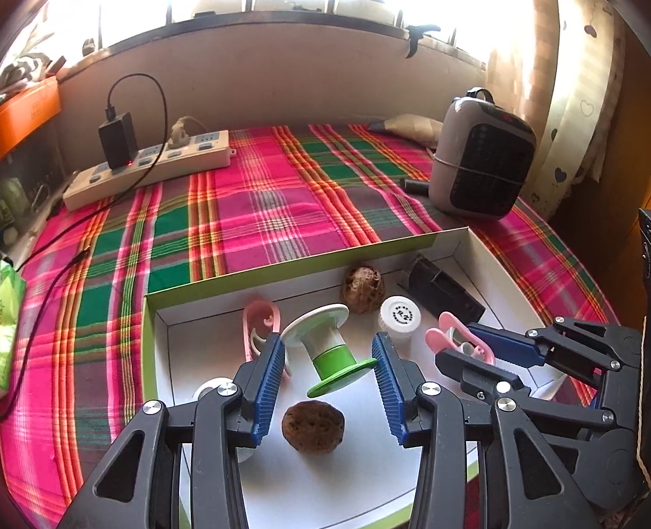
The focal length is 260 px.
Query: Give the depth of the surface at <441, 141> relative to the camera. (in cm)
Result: Approximately 21.9 centimetres.
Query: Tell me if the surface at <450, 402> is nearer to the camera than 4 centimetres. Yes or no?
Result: no
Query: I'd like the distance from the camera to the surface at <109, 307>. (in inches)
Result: About 5.8 inches.
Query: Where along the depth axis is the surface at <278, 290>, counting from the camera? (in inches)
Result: It's roughly 6.3 inches from the lens.
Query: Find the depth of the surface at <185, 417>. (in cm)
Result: Close to 6.4 centimetres.
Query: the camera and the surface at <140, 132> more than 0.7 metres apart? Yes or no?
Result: no
